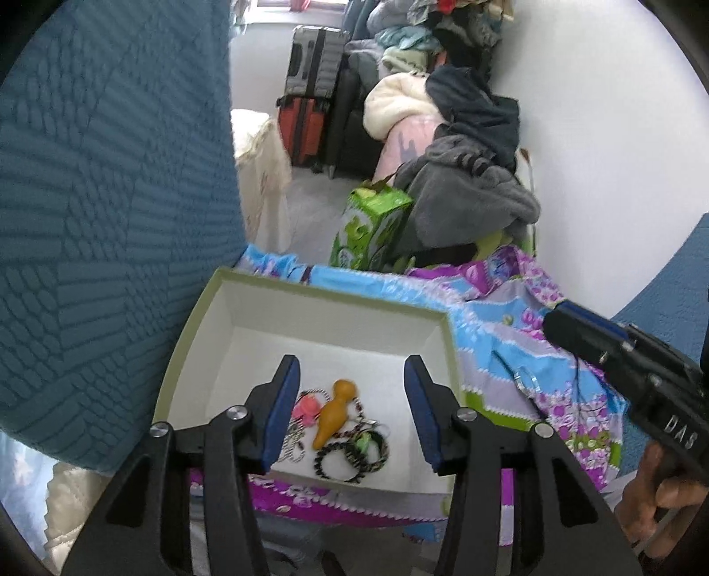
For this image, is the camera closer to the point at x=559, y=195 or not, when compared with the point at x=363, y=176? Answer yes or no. yes
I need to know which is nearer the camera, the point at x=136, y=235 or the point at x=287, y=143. The point at x=136, y=235, by the look of it.
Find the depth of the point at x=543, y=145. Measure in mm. Around 692 mm.
